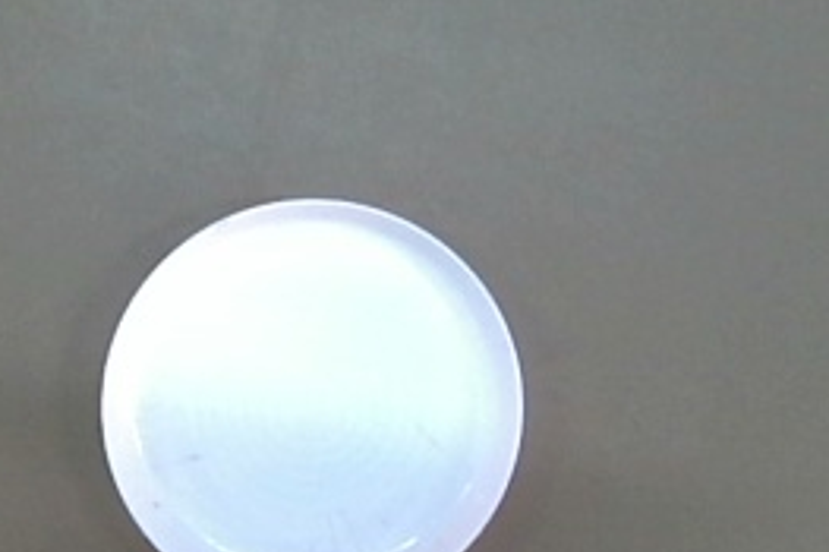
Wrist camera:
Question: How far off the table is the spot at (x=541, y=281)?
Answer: 0.0 centimetres

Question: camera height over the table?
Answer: 54.9 centimetres

